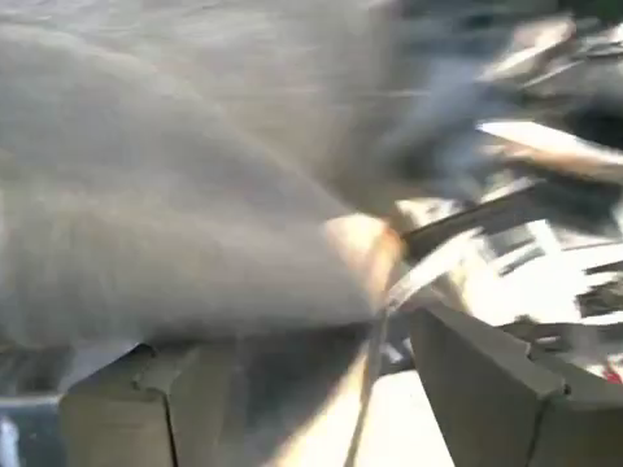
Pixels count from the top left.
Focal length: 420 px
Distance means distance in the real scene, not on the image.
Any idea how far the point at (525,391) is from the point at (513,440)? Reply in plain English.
From the point at (525,391) to the point at (513,440) it is 0.4 inches.
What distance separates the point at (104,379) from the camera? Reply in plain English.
Measured from the camera, the point at (104,379) is 2.3 inches away.
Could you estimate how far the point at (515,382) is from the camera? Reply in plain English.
The distance between the lens and the point at (515,382) is 2.6 inches.
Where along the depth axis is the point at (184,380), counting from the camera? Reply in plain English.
Measured from the camera, the point at (184,380) is 2.5 inches away.
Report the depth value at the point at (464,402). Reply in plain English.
The camera sees the point at (464,402) at a depth of 3.2 inches.
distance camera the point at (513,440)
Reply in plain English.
Looking through the camera, the point at (513,440) is about 2.7 inches away.
